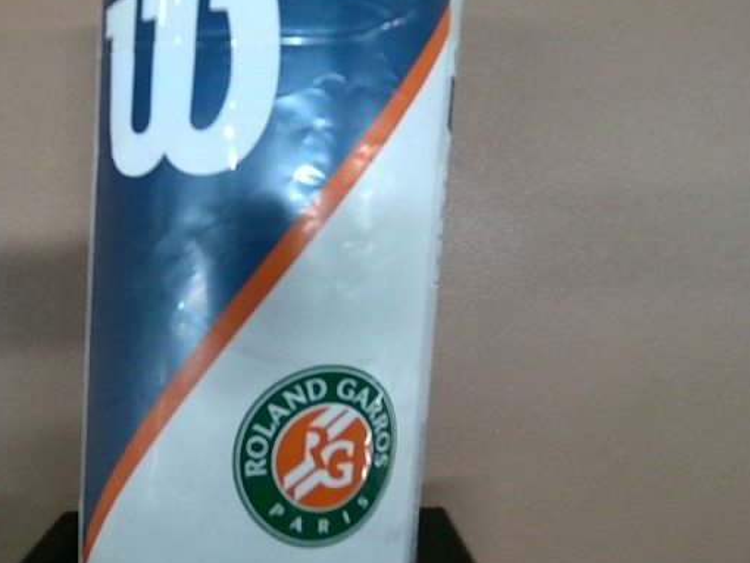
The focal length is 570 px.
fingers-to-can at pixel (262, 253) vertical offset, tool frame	up by 3.0 in
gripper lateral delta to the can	right by 0.2 in
